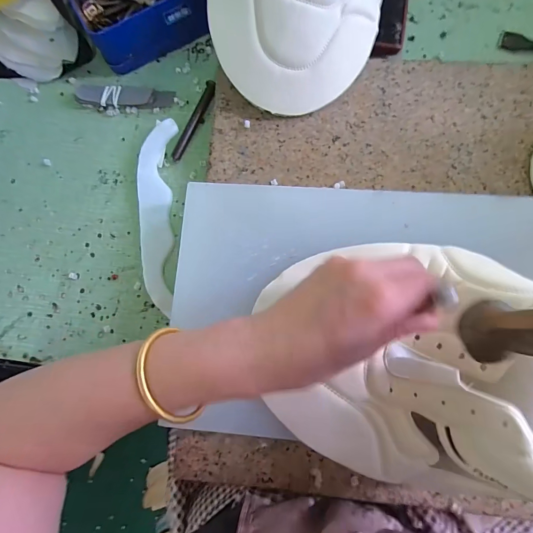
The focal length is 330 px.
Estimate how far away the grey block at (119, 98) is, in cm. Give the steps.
Edges: (75, 96), (174, 98)
Actual span ≈ 10.4 cm
Span in the image = √((174 − 75)² + (98 − 96)²) = 99 px
Depth = focal length × actual span / span in the image = 330 × 10.4 / 99 = 34.7 cm
